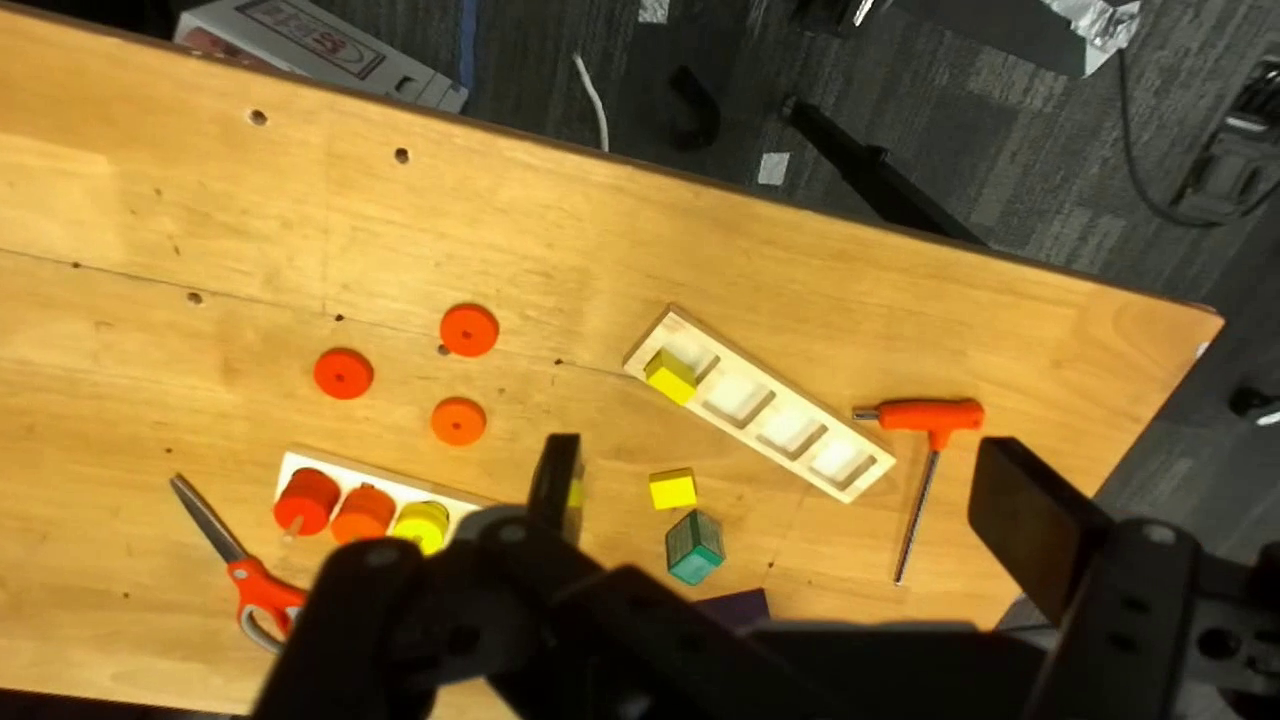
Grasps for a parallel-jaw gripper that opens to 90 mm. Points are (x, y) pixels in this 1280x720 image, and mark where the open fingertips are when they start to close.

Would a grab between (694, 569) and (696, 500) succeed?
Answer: Yes

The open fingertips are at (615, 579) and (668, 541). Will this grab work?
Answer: No

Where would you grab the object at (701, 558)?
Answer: [[676, 506], [734, 544]]

